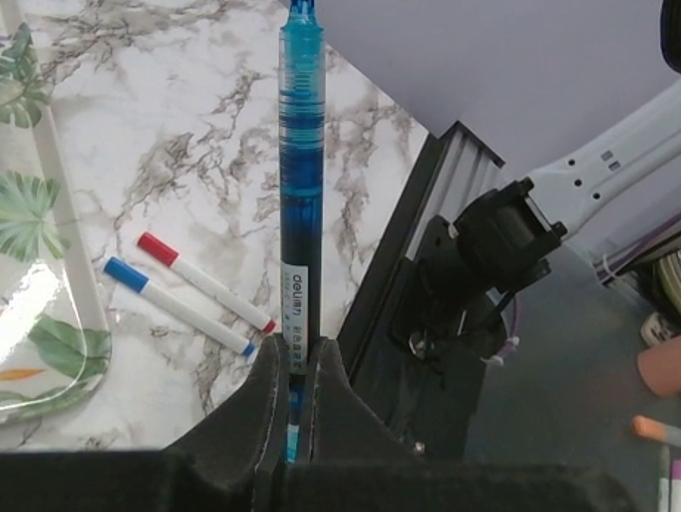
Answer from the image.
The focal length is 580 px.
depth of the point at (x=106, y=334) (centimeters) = 36.1
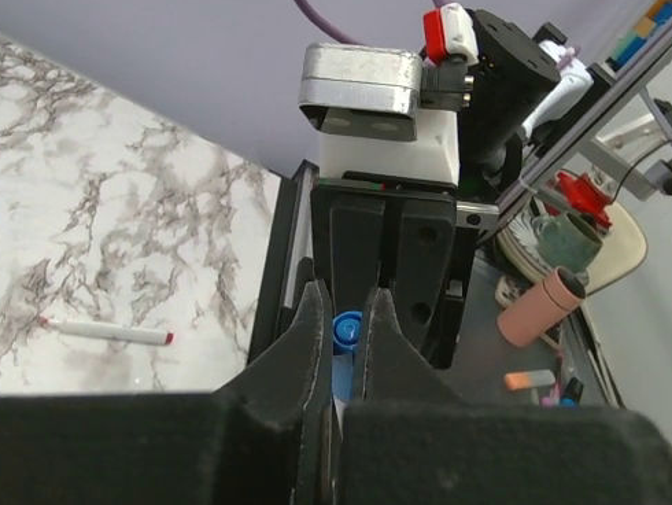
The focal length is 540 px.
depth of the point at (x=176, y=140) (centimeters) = 72.7
